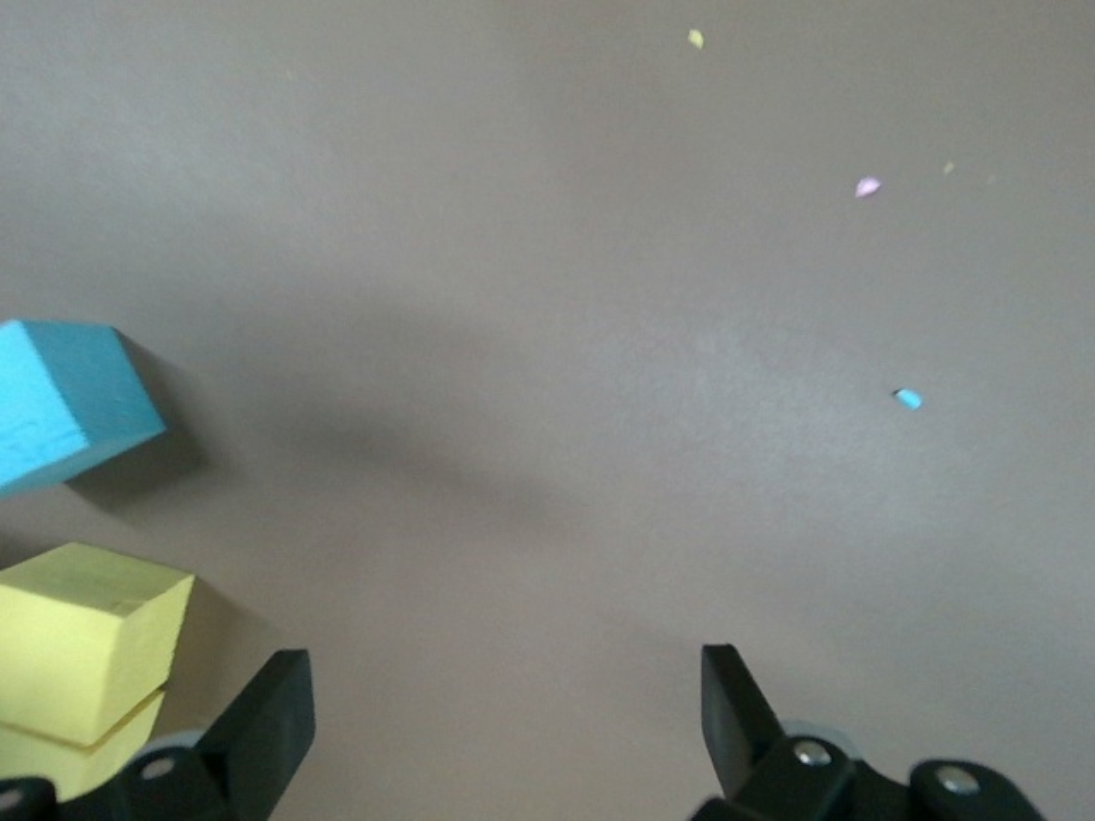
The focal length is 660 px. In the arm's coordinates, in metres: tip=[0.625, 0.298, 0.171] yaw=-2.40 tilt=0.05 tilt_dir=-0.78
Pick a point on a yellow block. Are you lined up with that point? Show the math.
Yellow block: pixel (89, 614)
Spot straight below the gripper: (528, 506)
Gap right in the picture: about -0.187 m
Gap up in the picture: about -0.031 m
Picture right, in the arm's axes = (cos(yaw), sin(yaw)) = (cos(-2.40), sin(-2.40)) = (-0.737, -0.675)
Picture up, in the arm's axes = (-sin(yaw), cos(yaw)) = (0.675, -0.737)
Move = gap right * picture right + gap up * picture up = -0.187 * (-0.737, -0.675) + (-0.031) * (0.675, -0.737) = (0.117, 0.149) m
Goal = tip + move = (0.625, 0.298) + (0.117, 0.149) = (0.742, 0.447) m
Distance to move = sqrt(0.117^2 + 0.149^2) = 0.189 m
Lined up (within 0.02 m)? 0.189 >= 0.02, so no
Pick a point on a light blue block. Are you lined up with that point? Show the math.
Light blue block: pixel (77, 409)
Spot straight below the gripper: (528, 506)
Gap right in the picture: about -0.189 m
Gap up in the picture: about 0.057 m
Picture right, in the arm's axes = (cos(yaw), sin(yaw)) = (cos(-2.40), sin(-2.40)) = (-0.737, -0.675)
Picture up, in the arm's axes = (-sin(yaw), cos(yaw)) = (0.675, -0.737)
Move = gap right * picture right + gap up * picture up = -0.189 * (-0.737, -0.675) + 0.057 * (0.675, -0.737) = (0.178, 0.086) m
Goal = tip + move = (0.625, 0.298) + (0.178, 0.086) = (0.803, 0.384) m
Distance to move = sqrt(0.178^2 + 0.086^2) = 0.198 m
Lined up (within 0.02 m)? 0.198 >= 0.02, so no
